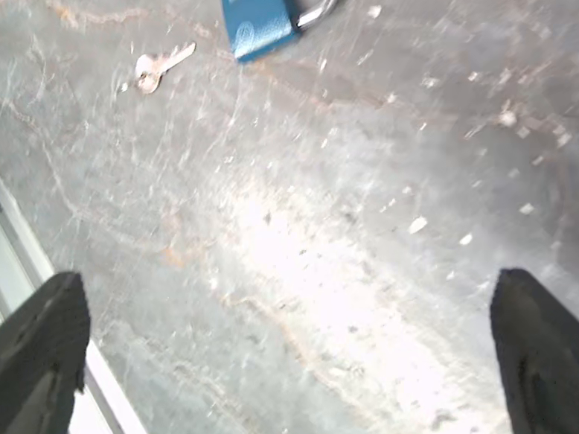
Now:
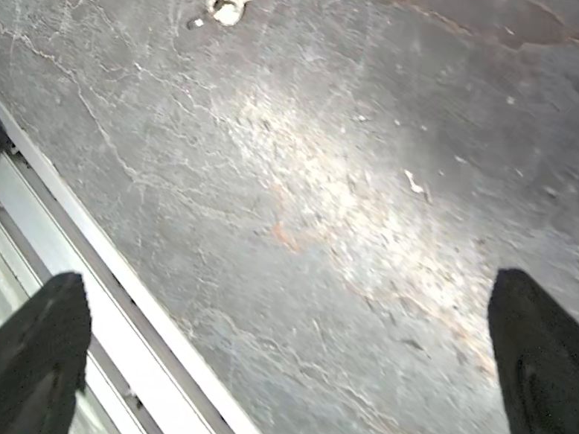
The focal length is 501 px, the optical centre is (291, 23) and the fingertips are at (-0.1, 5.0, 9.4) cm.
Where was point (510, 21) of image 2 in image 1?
[325, 86]
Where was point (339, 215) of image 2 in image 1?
[211, 236]
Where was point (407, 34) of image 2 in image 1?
[262, 97]
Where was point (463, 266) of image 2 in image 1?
[289, 273]
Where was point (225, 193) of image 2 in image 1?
[135, 222]
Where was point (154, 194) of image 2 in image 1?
[86, 226]
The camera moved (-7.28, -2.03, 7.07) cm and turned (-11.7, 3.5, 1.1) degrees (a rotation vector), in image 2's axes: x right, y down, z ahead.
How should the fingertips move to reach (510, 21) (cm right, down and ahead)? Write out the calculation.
In image 1: (325, 86)
Lens distortion: small
Corrected for the turn = (325, 86) rotated by (11.7, -3.5, -1.1) degrees = (294, -17)
Shift in x = 294 - 510 = -216 px
Pixels from centre = 294 - 291 = 3 px
Depth = (focal length × move right - pixels from centre × move ahead) / shift = (501 × (-7.28) - 3 × 7.07) / (-216) = (-3647.28 - 21.21) / (-216) = -3668.49 / (-216) = 17.0 cm
Right of the camera = (x - centre x) × depth / focal length = (510 - 291) × 17.0 / 501 = 7.4 cm
Down from the camera = (y - centre y) × depth / focal length = (21 - 23) × 17.0 / 501 = -0.1 cm
From the fingertips = (right, down, depth) - fingertips = (7.4, -0.1, 17.0) - (-0.1, 5.0, 9.4) = (7.5, -5.1, 7.6) cm
Would the fingertips close on that exact spot? no
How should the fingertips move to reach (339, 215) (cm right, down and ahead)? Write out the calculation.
In image 1: (211, 236)
Lens distortion: small
Corrected for the turn = (211, 236) rotated by (11.7, -3.5, -1.1) degrees = (188, 127)
Shift in x = 188 - 339 = -151 px
Pixels from centre = 188 - 291 = -103 px
Depth = (focal length × move right - pixels from centre × move ahead) / shift = (501 × (-7.28) - (-103) × 7.07) / (-151) = (-3647.28 - (-728.21)) / (-151) = -2919.07 / (-151) = 19.3 cm
Right of the camera ≈ 1.9 cm
Down from the camera ≈ 7.0 cm
From the fingertips = (right, down, depth) - fingertips = (1.9, 7.0, 19.3) - (-0.1, 5.0, 9.4) = (2.0, 2.0, 9.9) cm
Would the fingertips close on that exact spot? no
